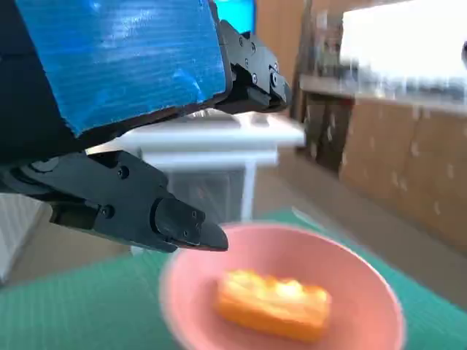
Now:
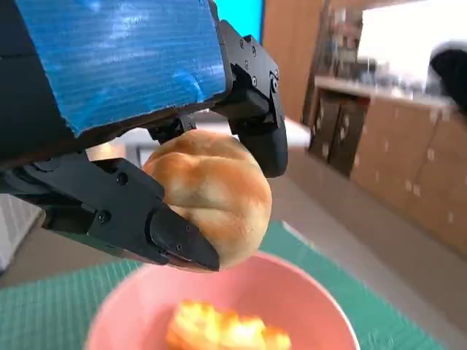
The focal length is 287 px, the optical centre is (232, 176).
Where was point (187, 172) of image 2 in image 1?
moved
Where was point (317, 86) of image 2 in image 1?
[302, 89]
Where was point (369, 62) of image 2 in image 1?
[351, 65]
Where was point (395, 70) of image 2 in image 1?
[377, 72]
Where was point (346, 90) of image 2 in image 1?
[331, 92]
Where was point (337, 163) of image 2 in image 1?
[325, 163]
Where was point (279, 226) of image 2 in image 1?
[289, 213]
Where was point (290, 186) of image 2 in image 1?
[283, 186]
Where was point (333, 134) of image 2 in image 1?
[320, 134]
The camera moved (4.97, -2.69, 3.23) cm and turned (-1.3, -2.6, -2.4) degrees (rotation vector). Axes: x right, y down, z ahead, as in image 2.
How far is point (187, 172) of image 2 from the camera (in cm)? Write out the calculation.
Same point in image 1: it moved, so can't triangulate
Depth by eye ~ 12.4 cm
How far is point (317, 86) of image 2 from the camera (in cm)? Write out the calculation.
Same point in image 1: (302, 89)
Lens distortion: small
Without the rotation = (302, 89) rotated by (1.3, 2.6, 2.4) degrees = (320, 84)
Disparity in x = 320 - 317 = 3 px, too small to triangulate
Depth by eye ~ 315.4 cm
